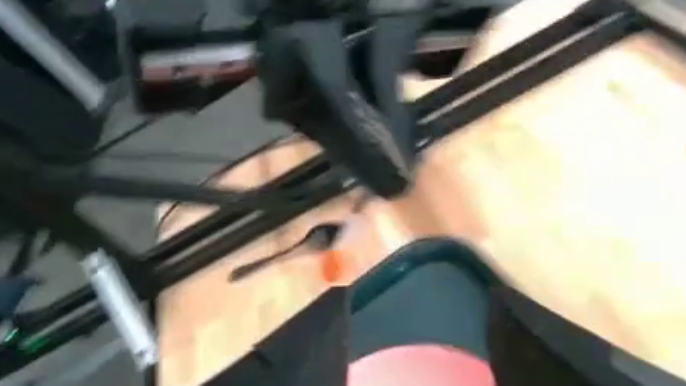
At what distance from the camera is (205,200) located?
62.8 cm

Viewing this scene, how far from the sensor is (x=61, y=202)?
0.570m

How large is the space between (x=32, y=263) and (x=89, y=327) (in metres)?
2.291

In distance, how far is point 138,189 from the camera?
0.592 meters

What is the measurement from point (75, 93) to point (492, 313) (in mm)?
3817

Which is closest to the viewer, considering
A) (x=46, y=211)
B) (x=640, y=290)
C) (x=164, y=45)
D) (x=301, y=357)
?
(x=301, y=357)

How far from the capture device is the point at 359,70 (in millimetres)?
235

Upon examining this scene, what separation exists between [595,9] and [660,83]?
0.514ft

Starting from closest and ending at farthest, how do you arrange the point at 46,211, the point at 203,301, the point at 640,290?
1. the point at 640,290
2. the point at 46,211
3. the point at 203,301

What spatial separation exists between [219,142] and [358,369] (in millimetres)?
2110

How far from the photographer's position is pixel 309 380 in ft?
0.214

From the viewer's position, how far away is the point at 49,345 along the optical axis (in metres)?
0.720

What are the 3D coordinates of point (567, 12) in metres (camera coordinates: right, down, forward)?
(0.317, -0.254, 0.690)

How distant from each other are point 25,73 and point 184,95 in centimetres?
334.6

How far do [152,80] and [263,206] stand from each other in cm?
43.3

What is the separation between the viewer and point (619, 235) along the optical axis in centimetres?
45.7

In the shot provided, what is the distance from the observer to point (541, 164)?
0.553 m

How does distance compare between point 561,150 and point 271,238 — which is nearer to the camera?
point 561,150

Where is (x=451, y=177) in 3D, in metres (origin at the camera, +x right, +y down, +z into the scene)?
(0.133, -0.018, 0.598)

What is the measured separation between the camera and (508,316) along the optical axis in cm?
8.8

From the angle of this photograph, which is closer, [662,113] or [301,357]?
[301,357]

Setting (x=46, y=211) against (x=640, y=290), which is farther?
(x=46, y=211)

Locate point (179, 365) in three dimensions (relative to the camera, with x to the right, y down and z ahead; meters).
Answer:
(-0.195, 0.208, 0.596)
